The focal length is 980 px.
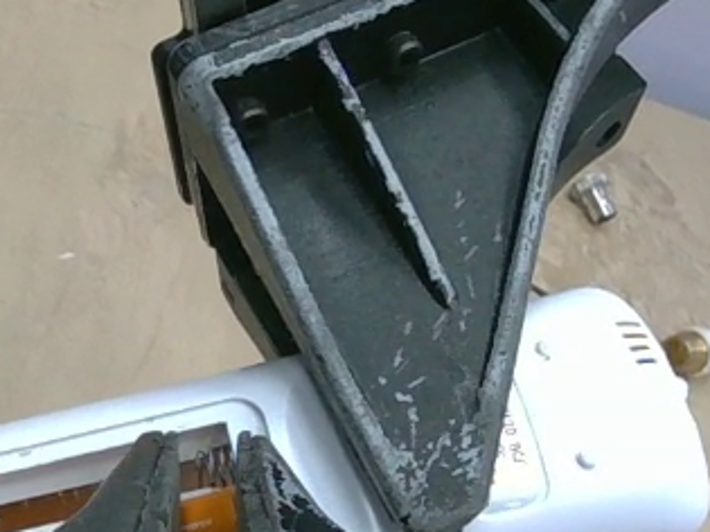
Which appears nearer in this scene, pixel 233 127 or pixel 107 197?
pixel 233 127

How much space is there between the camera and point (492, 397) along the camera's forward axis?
5.90 inches

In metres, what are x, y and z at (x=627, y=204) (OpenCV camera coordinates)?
(0.173, -0.040, 0.664)

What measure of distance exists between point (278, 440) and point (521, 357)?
1.64 inches

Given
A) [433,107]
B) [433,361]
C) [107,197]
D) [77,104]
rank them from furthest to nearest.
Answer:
[77,104]
[107,197]
[433,107]
[433,361]

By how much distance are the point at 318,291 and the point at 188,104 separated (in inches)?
1.46

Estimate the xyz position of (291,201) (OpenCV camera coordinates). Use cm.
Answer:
(-1.1, -1.1, 16.3)

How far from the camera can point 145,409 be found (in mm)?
158

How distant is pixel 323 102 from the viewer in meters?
0.17

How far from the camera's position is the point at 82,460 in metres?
0.15

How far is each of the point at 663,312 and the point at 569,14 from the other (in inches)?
17.97

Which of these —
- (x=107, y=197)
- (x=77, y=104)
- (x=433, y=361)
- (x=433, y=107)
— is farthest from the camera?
(x=77, y=104)

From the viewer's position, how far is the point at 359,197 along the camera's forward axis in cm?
16.5

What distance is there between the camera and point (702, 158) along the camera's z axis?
2.450 feet

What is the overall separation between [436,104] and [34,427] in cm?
8.8

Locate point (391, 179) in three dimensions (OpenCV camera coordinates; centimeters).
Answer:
(0.5, -1.4, 15.9)

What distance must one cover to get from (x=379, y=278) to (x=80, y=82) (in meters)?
0.39

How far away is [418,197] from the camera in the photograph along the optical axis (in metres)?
0.17

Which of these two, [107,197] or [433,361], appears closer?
[433,361]

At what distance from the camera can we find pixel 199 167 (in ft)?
0.60

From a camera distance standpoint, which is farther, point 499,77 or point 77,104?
point 77,104

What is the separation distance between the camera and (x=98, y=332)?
16.34 inches

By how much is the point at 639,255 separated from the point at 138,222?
0.33 metres
